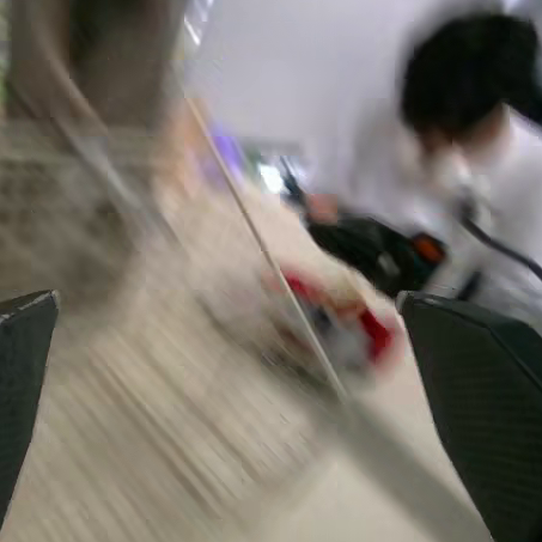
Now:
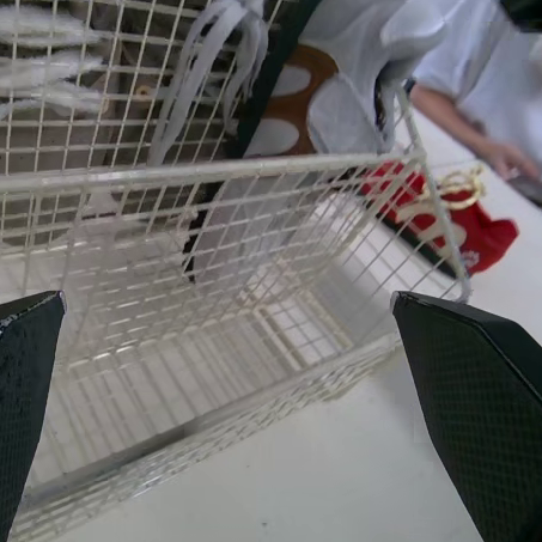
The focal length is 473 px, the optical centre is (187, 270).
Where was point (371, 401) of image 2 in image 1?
[294, 525]
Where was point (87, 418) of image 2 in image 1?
out of view
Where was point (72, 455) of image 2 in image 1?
out of view
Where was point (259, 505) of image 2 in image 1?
out of view
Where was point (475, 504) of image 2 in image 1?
on the gripper
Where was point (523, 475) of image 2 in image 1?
on the gripper
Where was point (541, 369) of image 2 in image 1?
on the gripper
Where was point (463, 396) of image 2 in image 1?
on the gripper
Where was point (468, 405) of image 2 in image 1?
on the gripper
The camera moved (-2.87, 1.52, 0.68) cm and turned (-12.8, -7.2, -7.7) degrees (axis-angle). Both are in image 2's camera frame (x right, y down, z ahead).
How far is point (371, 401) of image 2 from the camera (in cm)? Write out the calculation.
Same point in image 1: (294, 525)
Lens distortion: small
With the camera's turn undone = (294, 525) rotated by (12.8, 7.2, 7.7) degrees = (319, 422)
Parallax in x = 319 − 371 = -52 px
Pixels from centre = 319 − 187 = 132 px
Depth = (focal length × move right − pixels from centre × move ahead) ÷ parallax = (473 × (-2.87) − 132 × 0.68) ÷ (-52) = (-1357.51 − 89.76) ÷ (-52) = -1447.27 ÷ (-52) = 27.8 cm
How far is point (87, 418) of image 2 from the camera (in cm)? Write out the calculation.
Same point in image 1: out of view, so can't triangulate
Depth by eye ≈ 20.9 cm
